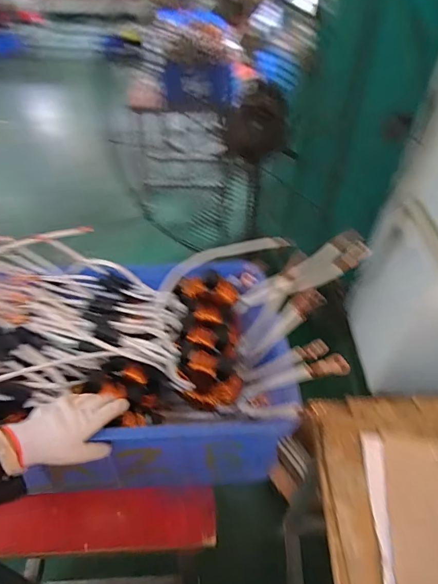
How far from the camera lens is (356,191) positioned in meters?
1.953

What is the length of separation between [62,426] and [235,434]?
0.252 metres

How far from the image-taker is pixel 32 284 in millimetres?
785

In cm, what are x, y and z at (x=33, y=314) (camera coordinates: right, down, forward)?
(-35.6, 5.2, 71.7)

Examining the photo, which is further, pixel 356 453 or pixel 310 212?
pixel 310 212

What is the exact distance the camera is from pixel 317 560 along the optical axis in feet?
3.311

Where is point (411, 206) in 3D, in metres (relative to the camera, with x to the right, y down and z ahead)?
(0.633, -0.266, 1.349)

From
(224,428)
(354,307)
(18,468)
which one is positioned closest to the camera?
(18,468)

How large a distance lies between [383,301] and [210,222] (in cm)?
164.2

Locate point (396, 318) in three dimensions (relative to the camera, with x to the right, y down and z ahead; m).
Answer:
(0.653, 0.115, 1.446)

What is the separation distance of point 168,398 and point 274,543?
26.45 inches

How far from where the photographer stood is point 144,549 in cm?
58.4

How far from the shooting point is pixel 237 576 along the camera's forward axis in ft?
3.396

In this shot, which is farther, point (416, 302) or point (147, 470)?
point (416, 302)

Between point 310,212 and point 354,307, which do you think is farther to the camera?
point 310,212

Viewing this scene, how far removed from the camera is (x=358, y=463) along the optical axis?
25.81 inches

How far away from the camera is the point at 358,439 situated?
0.690 m

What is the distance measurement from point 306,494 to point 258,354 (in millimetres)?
712

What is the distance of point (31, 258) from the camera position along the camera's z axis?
2.709ft

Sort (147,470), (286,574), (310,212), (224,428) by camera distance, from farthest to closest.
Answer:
(310,212) > (286,574) > (147,470) > (224,428)

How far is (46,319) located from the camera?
717 mm

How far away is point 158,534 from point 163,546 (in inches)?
0.83

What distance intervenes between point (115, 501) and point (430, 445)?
1.935 ft
